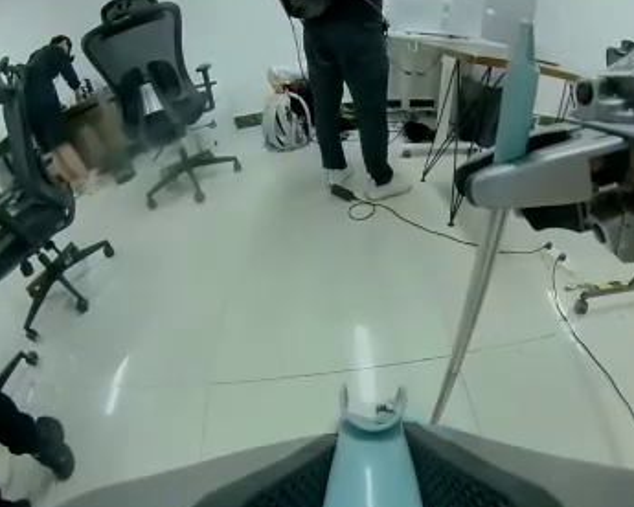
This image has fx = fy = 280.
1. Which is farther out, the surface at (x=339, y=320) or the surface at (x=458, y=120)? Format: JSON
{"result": "surface at (x=458, y=120)"}
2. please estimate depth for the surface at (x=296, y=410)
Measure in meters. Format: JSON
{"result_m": 0.714}
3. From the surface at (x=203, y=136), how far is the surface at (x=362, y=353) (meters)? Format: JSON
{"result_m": 2.037}
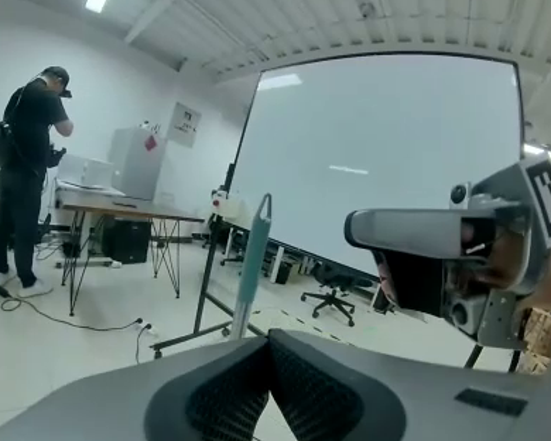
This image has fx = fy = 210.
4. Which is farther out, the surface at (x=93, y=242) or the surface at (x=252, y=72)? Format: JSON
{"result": "surface at (x=252, y=72)"}
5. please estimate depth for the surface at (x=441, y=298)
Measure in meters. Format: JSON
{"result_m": 0.147}
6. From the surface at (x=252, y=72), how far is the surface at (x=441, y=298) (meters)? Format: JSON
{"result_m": 3.305}
